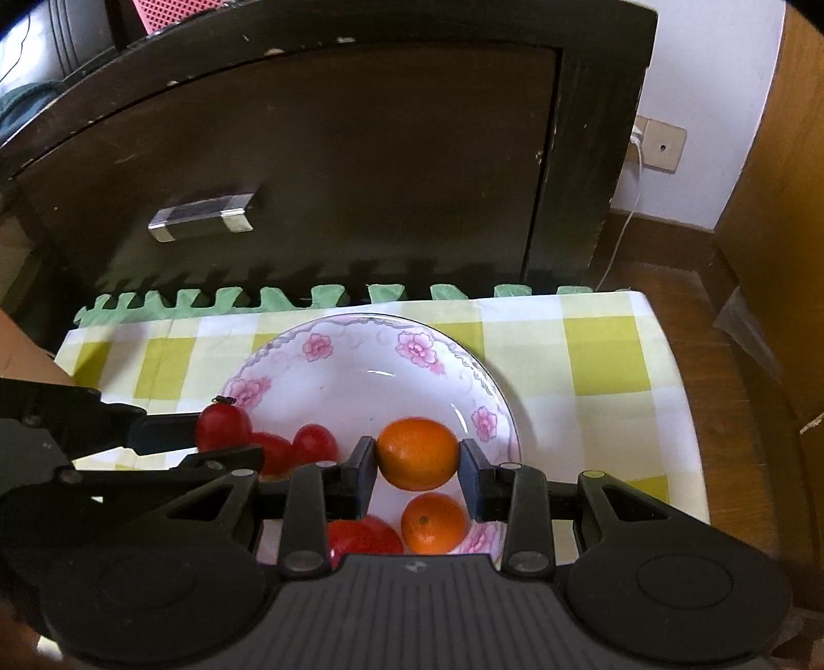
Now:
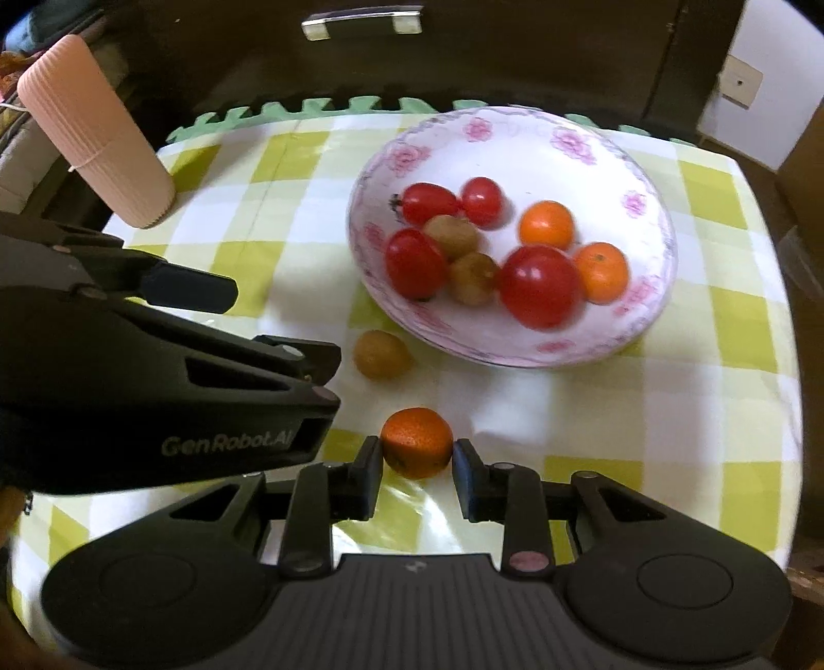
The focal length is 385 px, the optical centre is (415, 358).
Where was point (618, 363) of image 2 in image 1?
hidden
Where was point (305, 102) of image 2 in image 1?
[179, 293]
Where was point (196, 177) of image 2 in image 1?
[94, 379]
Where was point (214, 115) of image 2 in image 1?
[109, 298]
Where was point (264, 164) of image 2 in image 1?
[144, 377]
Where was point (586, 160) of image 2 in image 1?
[435, 368]
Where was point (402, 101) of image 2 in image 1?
[262, 293]
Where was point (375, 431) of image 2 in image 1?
hidden
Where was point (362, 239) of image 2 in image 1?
hidden
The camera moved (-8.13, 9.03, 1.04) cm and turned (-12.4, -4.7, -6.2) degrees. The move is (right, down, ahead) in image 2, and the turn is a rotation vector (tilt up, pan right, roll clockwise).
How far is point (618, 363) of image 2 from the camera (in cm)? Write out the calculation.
In image 1: hidden, so can't triangulate
Depth by eye ≈ 19.1 cm
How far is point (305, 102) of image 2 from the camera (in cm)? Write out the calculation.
In image 1: (179, 293)
Lens distortion: too large to triangulate
Depth by eye ≈ 29.0 cm
